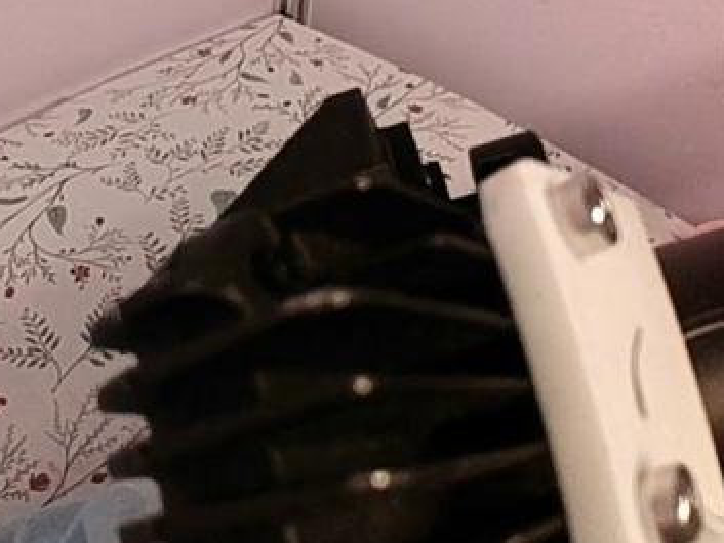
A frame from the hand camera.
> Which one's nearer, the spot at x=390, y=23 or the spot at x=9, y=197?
The spot at x=9, y=197
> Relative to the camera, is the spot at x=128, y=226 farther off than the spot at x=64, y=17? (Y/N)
N
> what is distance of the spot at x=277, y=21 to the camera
71.8 centimetres
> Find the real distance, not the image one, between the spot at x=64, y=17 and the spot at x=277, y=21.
24.9 centimetres
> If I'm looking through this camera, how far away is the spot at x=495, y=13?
63.7 centimetres
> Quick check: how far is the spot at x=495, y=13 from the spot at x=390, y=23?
12.7 centimetres
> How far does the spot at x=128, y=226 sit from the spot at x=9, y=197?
9.8 centimetres
